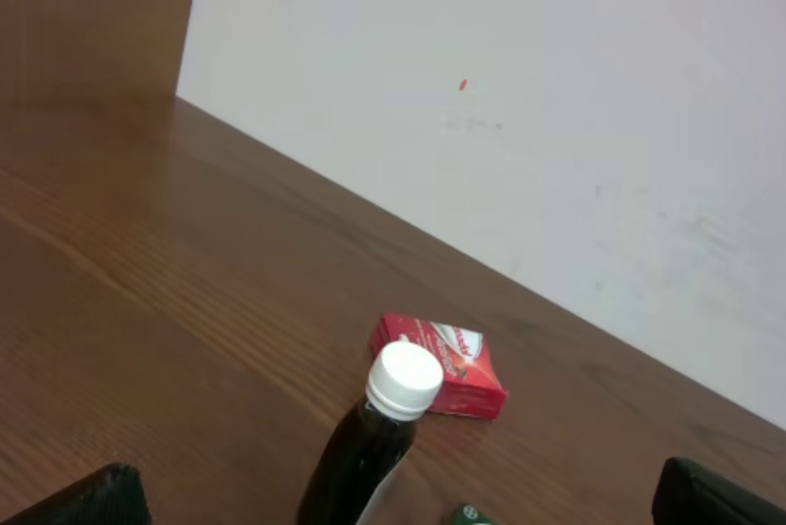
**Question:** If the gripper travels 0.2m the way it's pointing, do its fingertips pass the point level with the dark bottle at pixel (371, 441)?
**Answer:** yes

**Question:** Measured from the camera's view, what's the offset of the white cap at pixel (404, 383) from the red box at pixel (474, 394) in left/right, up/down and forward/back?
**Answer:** left 0.053m, up 0.033m, back 0.159m

